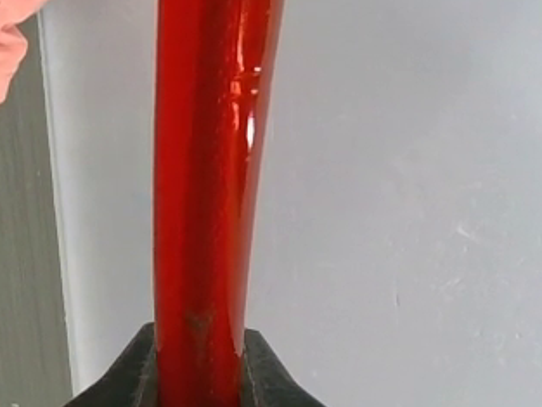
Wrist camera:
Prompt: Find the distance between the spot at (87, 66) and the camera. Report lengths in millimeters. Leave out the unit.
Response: 650

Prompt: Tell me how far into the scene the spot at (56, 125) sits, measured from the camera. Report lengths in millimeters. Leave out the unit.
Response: 666

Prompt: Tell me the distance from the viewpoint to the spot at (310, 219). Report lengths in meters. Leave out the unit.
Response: 0.608

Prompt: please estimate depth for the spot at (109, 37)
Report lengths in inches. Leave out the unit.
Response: 25.1

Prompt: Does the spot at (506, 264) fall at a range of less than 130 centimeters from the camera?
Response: yes

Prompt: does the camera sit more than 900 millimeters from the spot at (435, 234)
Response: no

